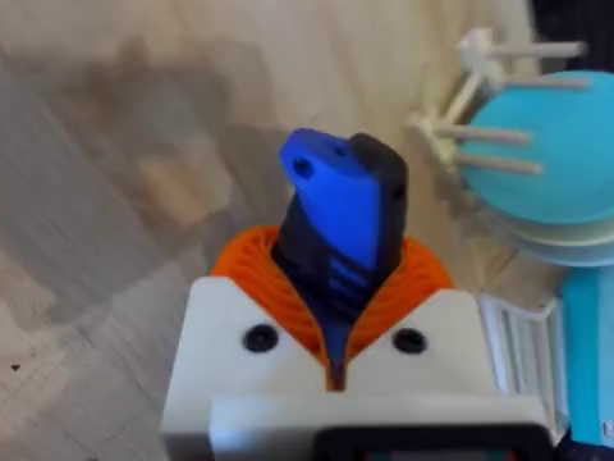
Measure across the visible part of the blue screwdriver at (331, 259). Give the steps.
Physical size: about 4.8 cm
Edge pixels: (272, 255), (398, 264)
Size in pixels = sqrt((398 - 272)^2 + (264 - 255)^2) = 126 px
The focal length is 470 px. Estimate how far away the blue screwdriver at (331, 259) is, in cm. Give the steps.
Depth = focal length * physical size / size in pixels = 470 * 4.8 / 126 = 17.9 cm
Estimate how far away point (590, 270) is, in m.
0.338
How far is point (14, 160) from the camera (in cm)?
16.4
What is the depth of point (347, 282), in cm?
17.1
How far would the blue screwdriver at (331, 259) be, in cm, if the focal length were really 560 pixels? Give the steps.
Depth = focal length * physical size / size in pixels = 560 * 4.8 / 126 = 21.3 cm
